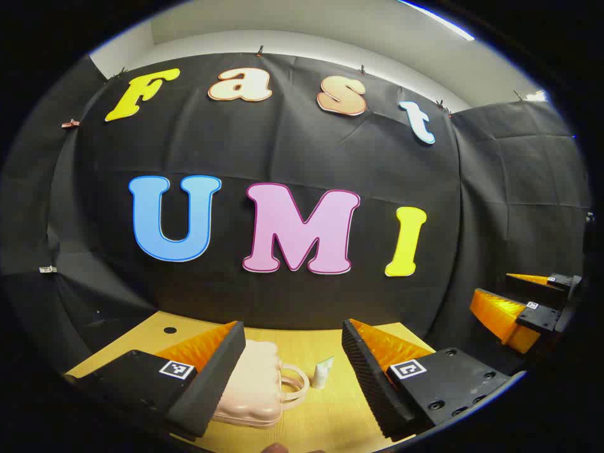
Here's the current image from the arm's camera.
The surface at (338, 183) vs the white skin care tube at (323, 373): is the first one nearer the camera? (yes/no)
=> No.
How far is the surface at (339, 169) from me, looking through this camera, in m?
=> 0.630 m.
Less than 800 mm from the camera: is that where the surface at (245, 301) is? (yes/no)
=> Yes.
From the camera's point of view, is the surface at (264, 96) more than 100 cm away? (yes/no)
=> No.
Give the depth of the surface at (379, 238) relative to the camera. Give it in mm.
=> 658 mm.
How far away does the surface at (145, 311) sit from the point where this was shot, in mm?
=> 568 mm.
